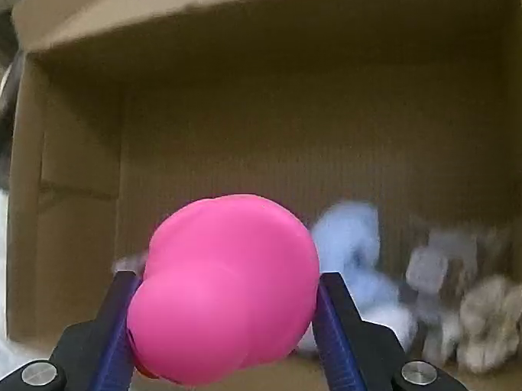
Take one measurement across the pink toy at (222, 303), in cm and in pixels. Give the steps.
Real size ≈ 4.5 cm
Edge pixels: (197, 384), (258, 196)
Size in pixels = √((258 − 197)² + (384 − 196)²) = 198 px
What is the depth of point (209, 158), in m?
0.322
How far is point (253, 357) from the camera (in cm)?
10.1
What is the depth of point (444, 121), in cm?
25.8
